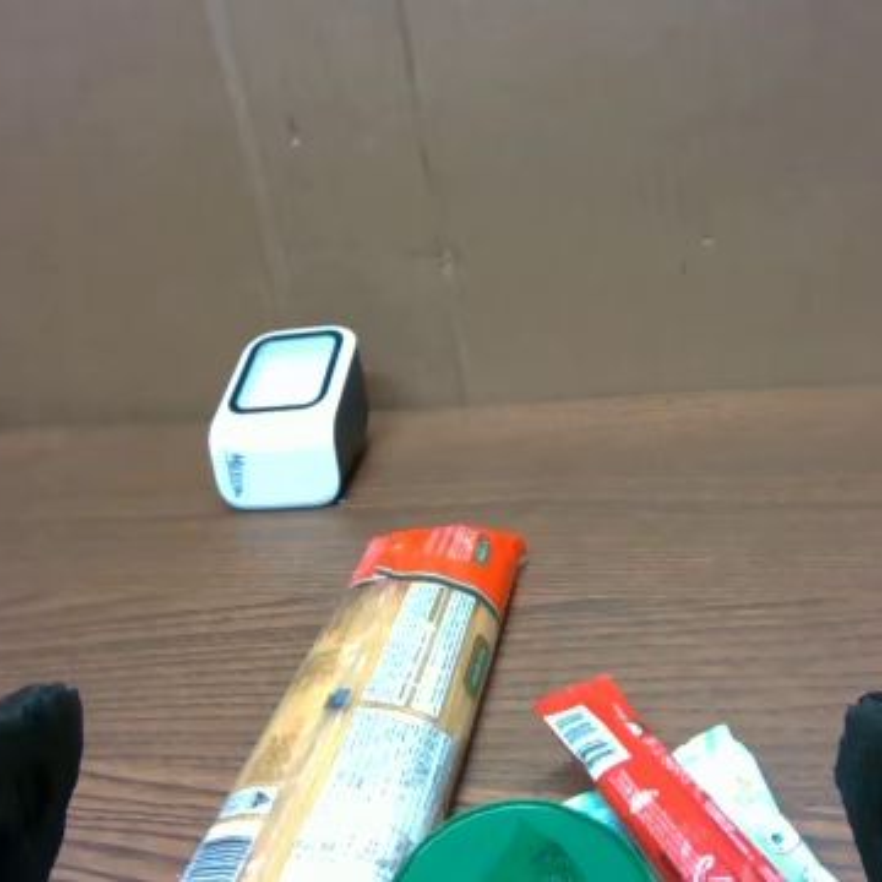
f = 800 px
the white barcode scanner sideways correction: Left by 12 centimetres
the green lid offset from fingertips: Right by 1 centimetre, then down by 10 centimetres, then forward by 6 centimetres
Euclidean distance to the red sachet from fingertips: 20 centimetres
gripper advance to level with the white barcode scanner: 40 centimetres
